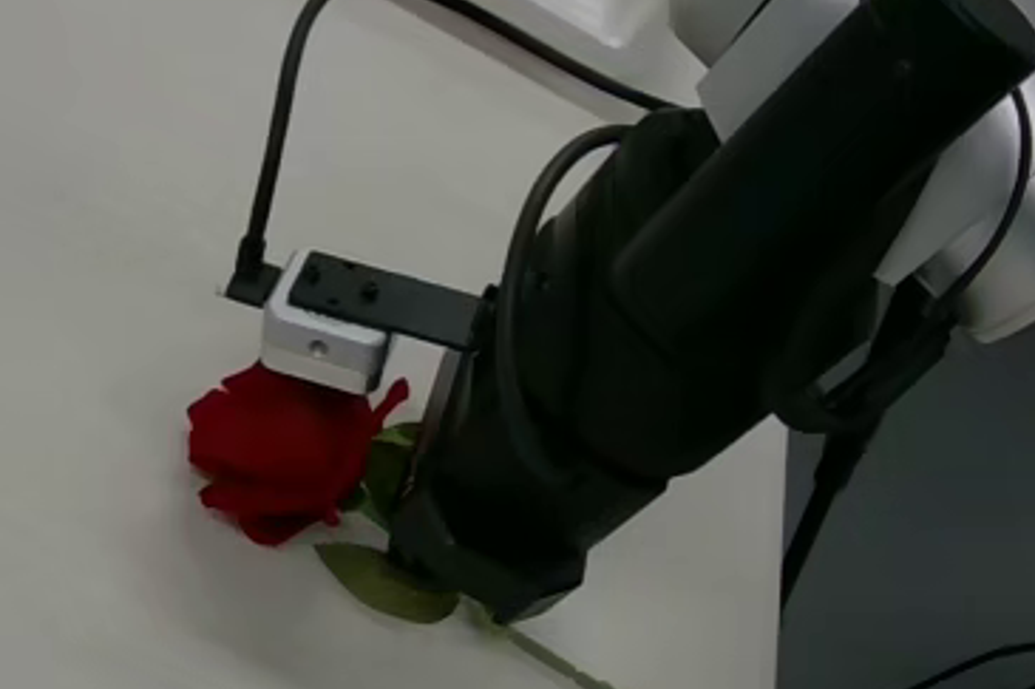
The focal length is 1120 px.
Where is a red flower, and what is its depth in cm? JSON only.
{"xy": [273, 457], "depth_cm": 40.1}
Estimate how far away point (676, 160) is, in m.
0.299
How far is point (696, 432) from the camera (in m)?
0.309
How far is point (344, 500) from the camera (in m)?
0.429
